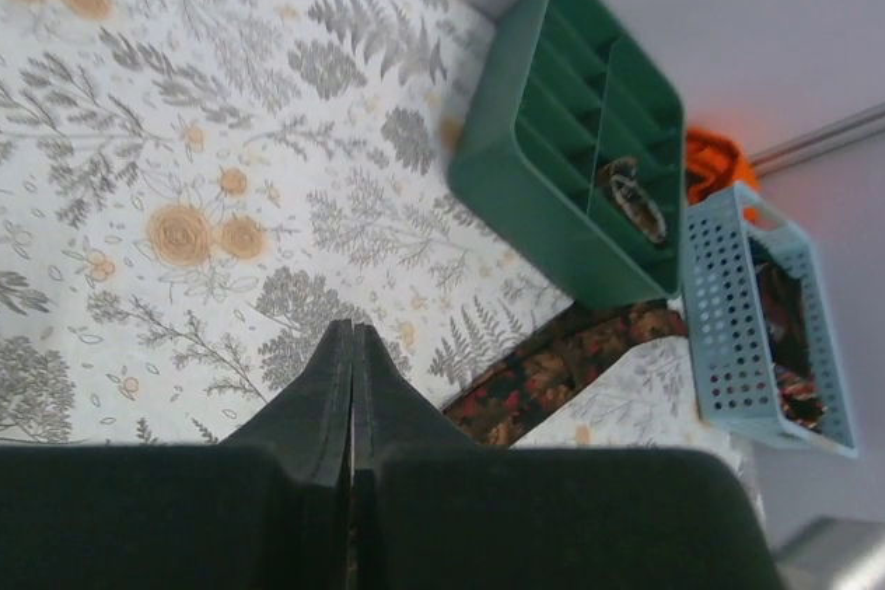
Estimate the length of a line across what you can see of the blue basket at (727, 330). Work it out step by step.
Actual size ≈ 30.8 cm
Opposite edges: (734, 186), (781, 447)
Size in pixels = √((781 - 734)² + (447 - 186)²) = 265 px
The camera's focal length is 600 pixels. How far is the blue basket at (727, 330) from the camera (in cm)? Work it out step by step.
Distance from the camera = focal length · actual size / size in pixels = 600 · 30.8 / 265 = 69.7 cm
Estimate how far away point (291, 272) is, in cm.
40.1
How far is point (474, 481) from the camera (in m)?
0.03
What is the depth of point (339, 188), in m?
0.45
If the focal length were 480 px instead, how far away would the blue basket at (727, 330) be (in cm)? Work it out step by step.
Distance from the camera = focal length · actual size / size in pixels = 480 · 30.8 / 265 = 55.8 cm
